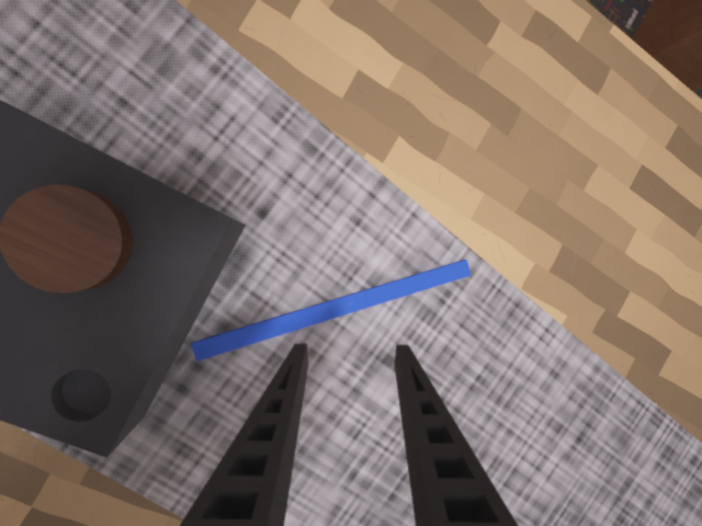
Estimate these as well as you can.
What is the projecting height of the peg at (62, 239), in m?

0.009 metres.

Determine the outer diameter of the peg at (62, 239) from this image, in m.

0.045 metres.

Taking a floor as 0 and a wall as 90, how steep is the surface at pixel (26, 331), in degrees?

0°.

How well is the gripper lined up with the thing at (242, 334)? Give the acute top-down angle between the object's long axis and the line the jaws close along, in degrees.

16°.

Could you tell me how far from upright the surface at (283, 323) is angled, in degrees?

89°.

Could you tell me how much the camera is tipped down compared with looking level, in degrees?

80°.

